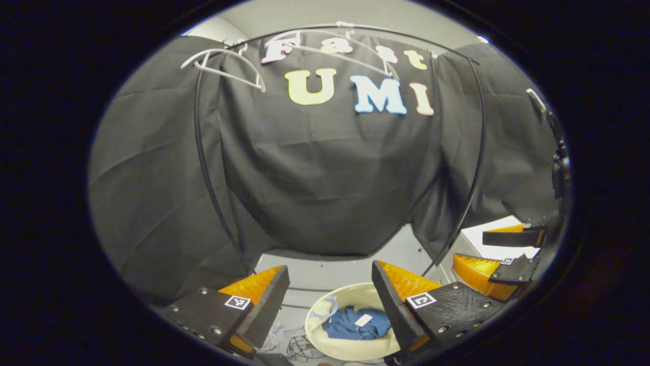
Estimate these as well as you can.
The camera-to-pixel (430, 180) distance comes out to 1113 millimeters.
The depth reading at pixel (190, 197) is 622 millimeters.
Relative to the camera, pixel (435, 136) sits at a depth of 993 millimeters.
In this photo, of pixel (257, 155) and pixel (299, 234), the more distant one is pixel (299, 234).
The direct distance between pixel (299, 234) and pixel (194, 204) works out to 701 millimeters.
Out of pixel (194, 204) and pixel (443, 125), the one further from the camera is pixel (443, 125).
